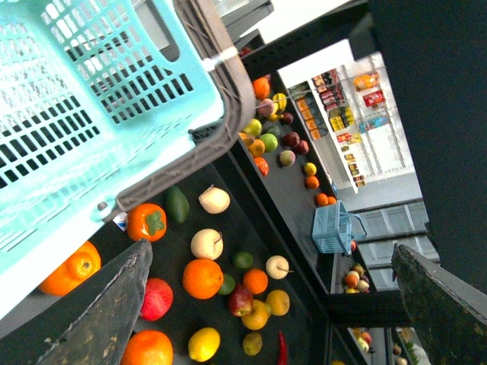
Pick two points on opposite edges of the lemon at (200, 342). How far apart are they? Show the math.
Actual size ~ 6.8 cm
Edge pixels: (191, 336), (215, 352)
Apparent size = sqrt((215 - 191)**2 + (352 - 336)**2) = 29 px
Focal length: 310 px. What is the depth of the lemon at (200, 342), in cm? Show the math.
Distance = focal length * actual size / apparent size = 310 * 6.8 / 29 = 72.7 cm
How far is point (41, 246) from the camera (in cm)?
17.8
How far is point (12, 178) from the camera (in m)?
0.360
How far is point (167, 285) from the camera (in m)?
0.621
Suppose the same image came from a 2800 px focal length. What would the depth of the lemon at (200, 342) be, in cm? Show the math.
Distance = focal length * actual size / apparent size = 2800 * 6.8 / 29 = 656.6 cm
